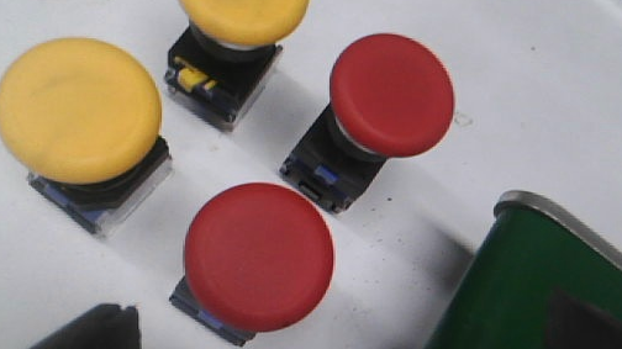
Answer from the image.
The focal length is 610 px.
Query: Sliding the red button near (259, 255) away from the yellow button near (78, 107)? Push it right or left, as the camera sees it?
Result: right
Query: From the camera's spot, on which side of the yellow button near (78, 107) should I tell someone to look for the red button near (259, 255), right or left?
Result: right
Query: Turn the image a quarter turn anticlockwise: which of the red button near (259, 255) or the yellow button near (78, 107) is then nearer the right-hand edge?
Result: the red button
